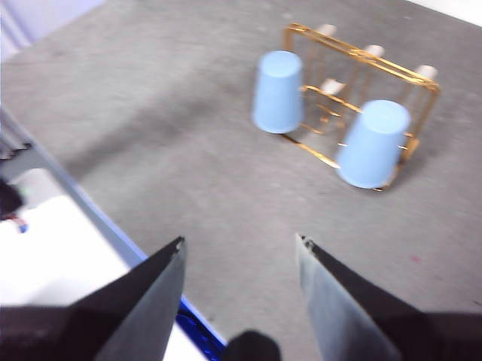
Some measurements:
[request] Are my finger tips less than 1000 millimetres off from the ribbed blue cup at (279, 112)?
Options: No | Yes
[reply] Yes
